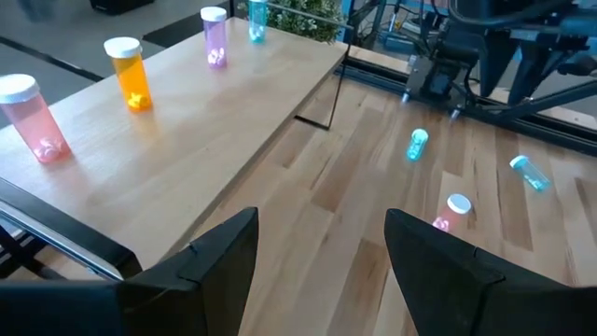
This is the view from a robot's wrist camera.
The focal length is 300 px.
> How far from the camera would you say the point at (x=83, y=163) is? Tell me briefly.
9 inches or so.
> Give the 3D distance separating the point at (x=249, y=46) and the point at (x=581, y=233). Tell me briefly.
~22 inches
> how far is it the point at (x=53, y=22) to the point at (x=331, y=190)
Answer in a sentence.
I get 129 inches.
